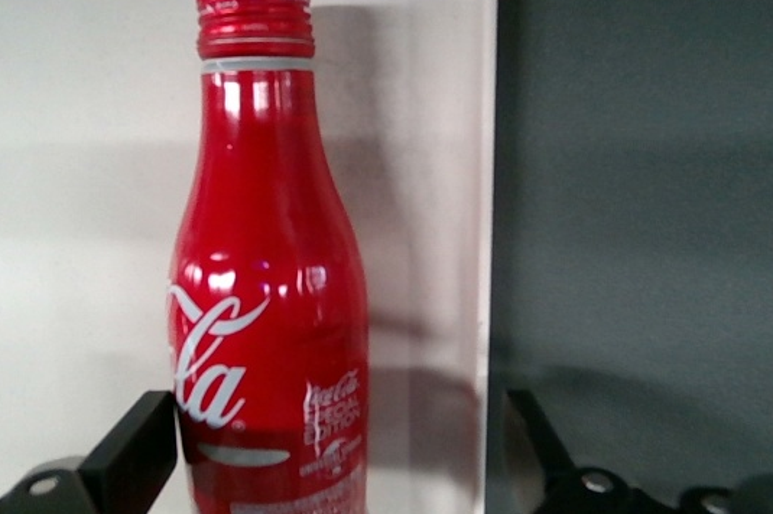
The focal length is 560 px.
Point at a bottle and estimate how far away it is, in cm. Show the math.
Location: (266, 292)
Opposite edges: (170, 266), (361, 264)
Apparent size = sqrt((361 - 170)^2 + (266 - 264)^2) = 191 px
Actual size: about 4.6 cm
Distance from the camera = focal length * actual size / apparent size = 560 * 4.6 / 191 = 13.5 cm
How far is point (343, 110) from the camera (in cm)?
16.8
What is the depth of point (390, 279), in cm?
17.3
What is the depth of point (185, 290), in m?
0.13
